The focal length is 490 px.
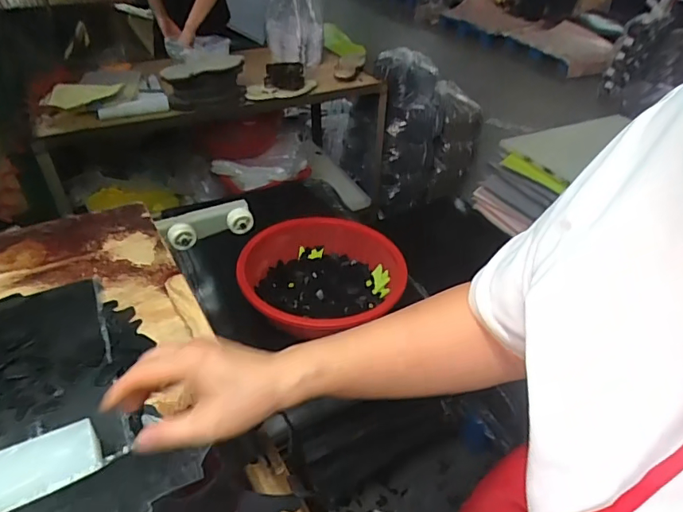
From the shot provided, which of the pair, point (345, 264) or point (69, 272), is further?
point (345, 264)

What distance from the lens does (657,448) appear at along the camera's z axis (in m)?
0.226

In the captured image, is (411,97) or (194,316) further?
(411,97)

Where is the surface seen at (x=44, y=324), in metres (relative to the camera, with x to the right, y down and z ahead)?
(-0.346, 0.080, 0.568)

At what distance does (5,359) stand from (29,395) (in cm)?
6.1

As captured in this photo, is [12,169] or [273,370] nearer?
[273,370]

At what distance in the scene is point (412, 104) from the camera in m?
1.904

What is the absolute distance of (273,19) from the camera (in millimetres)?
1699

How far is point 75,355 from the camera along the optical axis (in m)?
0.537

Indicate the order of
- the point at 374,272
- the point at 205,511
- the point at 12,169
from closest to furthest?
the point at 205,511 → the point at 374,272 → the point at 12,169

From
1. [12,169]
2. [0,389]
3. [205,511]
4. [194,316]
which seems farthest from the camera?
[12,169]

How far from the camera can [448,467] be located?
1.376 metres

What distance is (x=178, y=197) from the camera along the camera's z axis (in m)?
1.752

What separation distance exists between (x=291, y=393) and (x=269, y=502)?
0.083 m

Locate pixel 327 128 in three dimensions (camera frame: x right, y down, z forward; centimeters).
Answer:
(-7.1, -63.9, 243.9)

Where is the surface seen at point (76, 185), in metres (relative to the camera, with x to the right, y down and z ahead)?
(-0.867, -0.230, 1.595)

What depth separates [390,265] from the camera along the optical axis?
1294mm

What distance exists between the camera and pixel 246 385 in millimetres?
351

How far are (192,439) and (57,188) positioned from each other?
148.9cm

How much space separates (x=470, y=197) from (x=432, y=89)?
472 millimetres

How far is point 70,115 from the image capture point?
1350 millimetres

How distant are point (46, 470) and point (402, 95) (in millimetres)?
1736

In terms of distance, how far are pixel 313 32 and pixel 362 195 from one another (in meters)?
0.677
